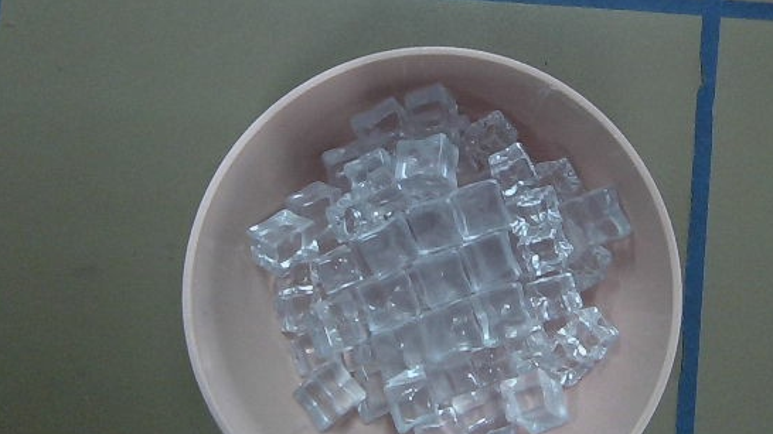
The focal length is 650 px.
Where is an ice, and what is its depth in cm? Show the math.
Location: (330, 392)
Edges: (307, 411), (349, 376)
Size in pixels = √((349 - 307)² + (411 - 376)²) = 55 px
Actual size ≈ 2.5 cm
Distance from the camera = focal length × actual size / size in pixels = 650 × 2.5 / 55 = 29.5 cm
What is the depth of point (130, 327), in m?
0.36
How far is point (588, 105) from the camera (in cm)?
26.8
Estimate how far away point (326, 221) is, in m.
0.32
